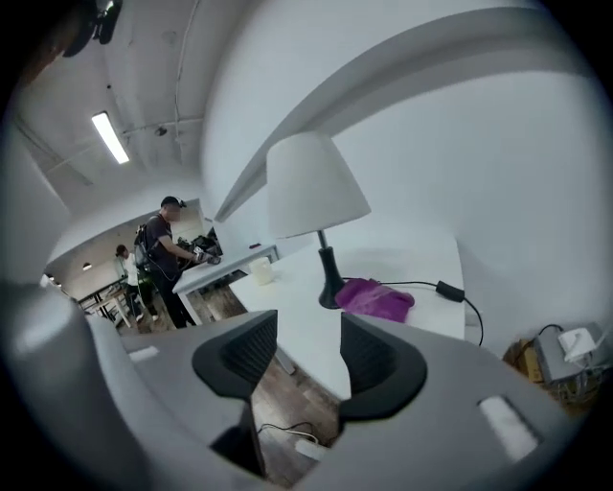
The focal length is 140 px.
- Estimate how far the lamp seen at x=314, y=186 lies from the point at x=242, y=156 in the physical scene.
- Estimated: 112.6 cm.
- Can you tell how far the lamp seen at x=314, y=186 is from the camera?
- Looks like 21.4 cm.
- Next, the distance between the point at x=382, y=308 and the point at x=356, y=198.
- Close to 18.1 cm.
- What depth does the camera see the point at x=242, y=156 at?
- 100.4 cm.
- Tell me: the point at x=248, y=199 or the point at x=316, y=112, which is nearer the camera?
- The point at x=316, y=112 is the nearer one.
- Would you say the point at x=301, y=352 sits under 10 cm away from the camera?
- No.
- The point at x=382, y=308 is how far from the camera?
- Around 20.4 cm.
